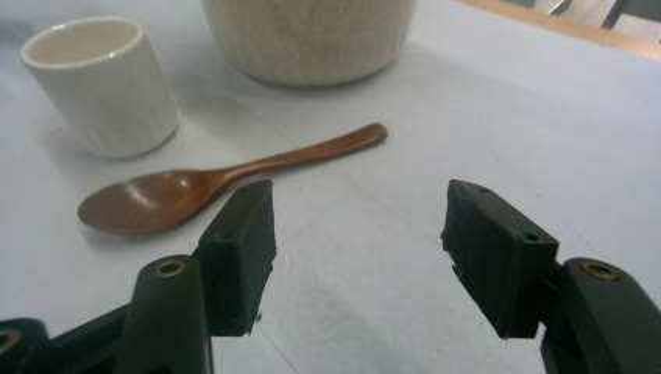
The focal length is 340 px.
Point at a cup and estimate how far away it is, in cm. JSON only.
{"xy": [108, 97], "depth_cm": 18.8}
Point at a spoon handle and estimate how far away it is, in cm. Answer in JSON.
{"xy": [368, 136], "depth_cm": 23.1}
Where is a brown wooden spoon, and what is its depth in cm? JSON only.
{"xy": [145, 204], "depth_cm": 18.9}
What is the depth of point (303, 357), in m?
0.142
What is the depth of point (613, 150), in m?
0.224
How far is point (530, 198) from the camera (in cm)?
19.8
